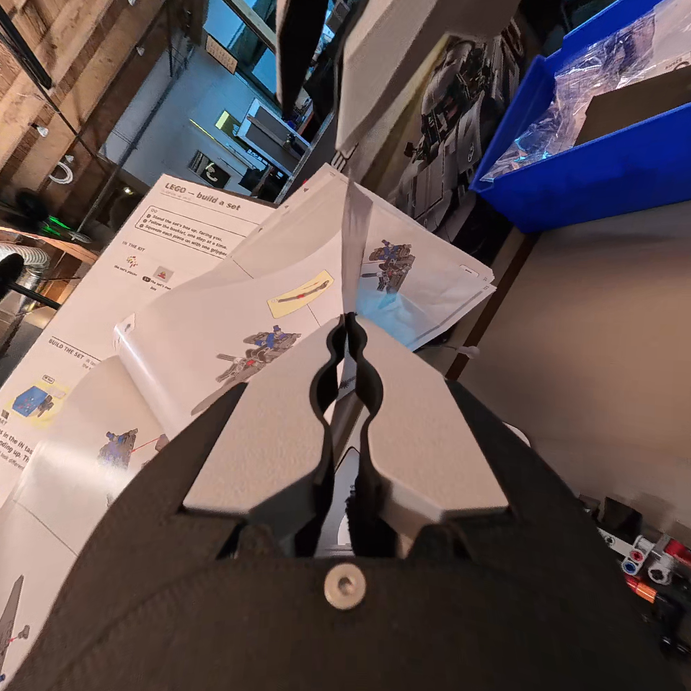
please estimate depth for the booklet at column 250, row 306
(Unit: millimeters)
264mm
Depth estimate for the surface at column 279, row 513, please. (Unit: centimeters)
6.6cm
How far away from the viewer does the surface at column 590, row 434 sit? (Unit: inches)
10.6in
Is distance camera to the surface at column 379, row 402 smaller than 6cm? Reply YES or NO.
NO
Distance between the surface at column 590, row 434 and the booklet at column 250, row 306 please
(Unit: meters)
0.289m
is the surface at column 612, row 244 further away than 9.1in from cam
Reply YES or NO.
YES
